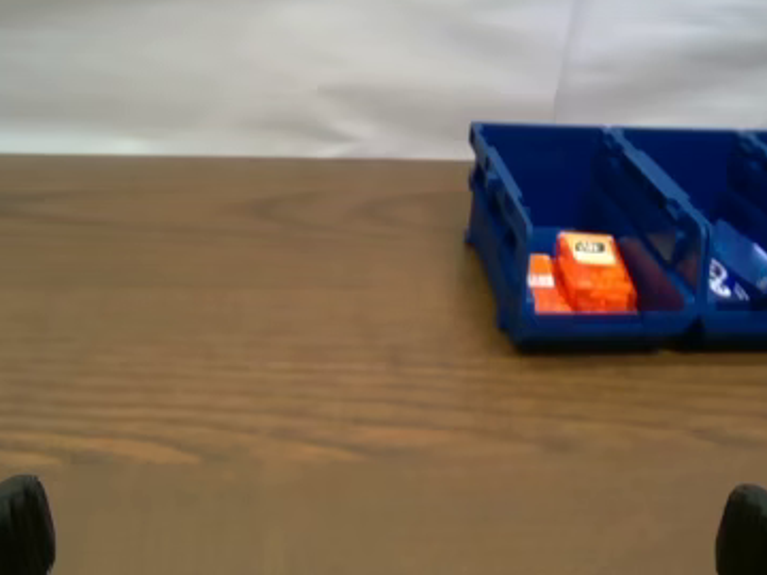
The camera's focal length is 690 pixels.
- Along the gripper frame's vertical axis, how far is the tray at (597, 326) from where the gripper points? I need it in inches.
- down 4.7 inches
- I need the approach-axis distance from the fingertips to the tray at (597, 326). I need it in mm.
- 256 millimetres
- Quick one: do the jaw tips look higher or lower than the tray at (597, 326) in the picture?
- lower
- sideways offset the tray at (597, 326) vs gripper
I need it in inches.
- right 4.2 inches
